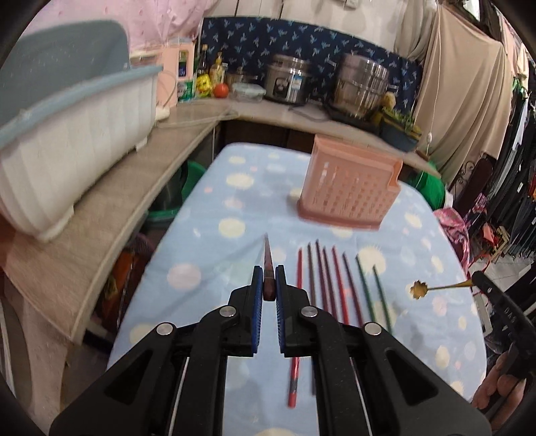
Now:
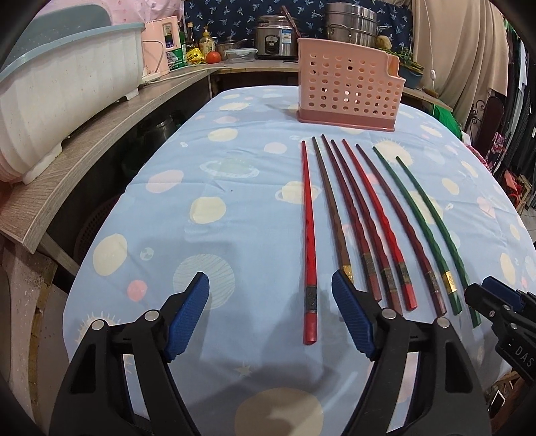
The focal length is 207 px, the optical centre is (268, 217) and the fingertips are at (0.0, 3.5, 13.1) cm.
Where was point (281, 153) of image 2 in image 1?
[281, 262]
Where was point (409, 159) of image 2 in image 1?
[383, 266]
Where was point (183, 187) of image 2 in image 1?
[202, 290]
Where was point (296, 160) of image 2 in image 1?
[292, 271]
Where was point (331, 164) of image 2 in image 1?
[319, 277]
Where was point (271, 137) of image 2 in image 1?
[274, 239]
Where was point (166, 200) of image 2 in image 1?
[188, 301]
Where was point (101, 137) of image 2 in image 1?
[121, 225]
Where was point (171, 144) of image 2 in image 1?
[184, 226]
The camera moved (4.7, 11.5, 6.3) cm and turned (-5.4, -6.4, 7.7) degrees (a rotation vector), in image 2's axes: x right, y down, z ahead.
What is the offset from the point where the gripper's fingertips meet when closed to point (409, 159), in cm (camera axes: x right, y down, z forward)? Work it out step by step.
Same point in image 1: (383, 266)
Lens distortion: too large to triangulate
Depth ≈ 24.7 cm
Right of the camera ≈ 21.1 cm
Down from the camera ≈ -8.6 cm
Offset = (right, down, depth) - fingertips = (21.1, -8.6, 24.7) - (0.0, 3.5, 13.1) = (21.1, -12.1, 11.6) cm
Would the fingertips close on that exact spot? no
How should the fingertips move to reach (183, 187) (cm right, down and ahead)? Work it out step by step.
Same point in image 1: (202, 290)
Lens distortion: too large to triangulate
Depth ≈ 21.1 cm
Right of the camera ≈ -9.4 cm
Down from the camera ≈ -3.3 cm
Offset = (right, down, depth) - fingertips = (-9.4, -3.3, 21.1) - (0.0, 3.5, 13.1) = (-9.4, -6.8, 8.0) cm
Would the fingertips close on that exact spot? no
